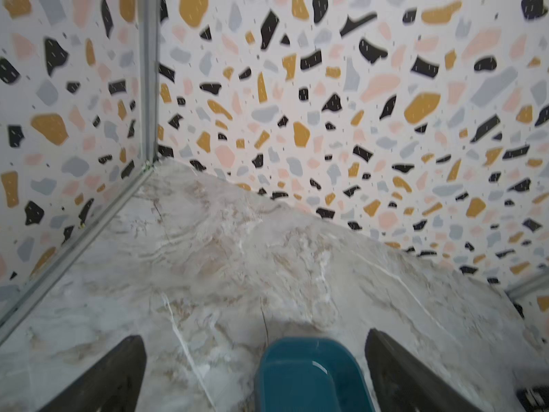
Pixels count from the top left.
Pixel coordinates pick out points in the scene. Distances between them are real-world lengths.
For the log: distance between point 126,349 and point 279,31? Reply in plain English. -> Somewhere around 51.9 cm.
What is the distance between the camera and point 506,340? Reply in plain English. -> Depth: 61.0 cm.
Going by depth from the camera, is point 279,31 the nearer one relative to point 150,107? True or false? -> true
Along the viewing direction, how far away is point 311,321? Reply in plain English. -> Estimated at 44.0 cm.
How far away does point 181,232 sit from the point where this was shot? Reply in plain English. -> 46.3 cm, roughly.
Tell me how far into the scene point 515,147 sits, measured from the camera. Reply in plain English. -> The camera is 54.8 cm from point 515,147.
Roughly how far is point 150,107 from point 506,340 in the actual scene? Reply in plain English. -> ~101.4 cm
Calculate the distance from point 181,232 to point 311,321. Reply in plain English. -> My estimate is 30.4 cm.
